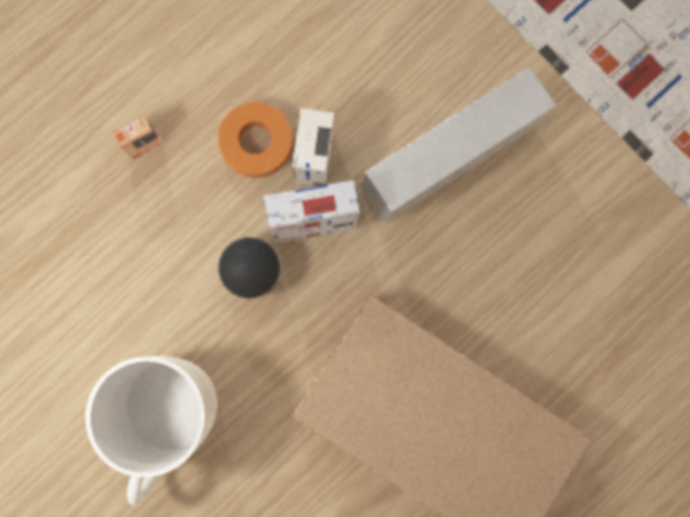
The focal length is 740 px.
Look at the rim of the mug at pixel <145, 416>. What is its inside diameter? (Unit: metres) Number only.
0.089
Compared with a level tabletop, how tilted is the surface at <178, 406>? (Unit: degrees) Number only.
0
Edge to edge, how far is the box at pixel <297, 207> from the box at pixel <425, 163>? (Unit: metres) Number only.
0.017
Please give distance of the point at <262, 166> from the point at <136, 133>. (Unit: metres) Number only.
0.118
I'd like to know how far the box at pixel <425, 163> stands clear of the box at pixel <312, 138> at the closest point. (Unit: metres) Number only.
0.034
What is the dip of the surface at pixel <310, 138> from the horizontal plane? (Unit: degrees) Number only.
0
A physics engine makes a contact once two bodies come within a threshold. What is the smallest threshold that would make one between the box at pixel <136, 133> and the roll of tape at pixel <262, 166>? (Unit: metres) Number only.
0.056
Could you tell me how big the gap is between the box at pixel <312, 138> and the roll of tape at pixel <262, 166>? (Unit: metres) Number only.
0.008
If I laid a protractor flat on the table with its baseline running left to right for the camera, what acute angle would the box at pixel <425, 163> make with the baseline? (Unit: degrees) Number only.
33
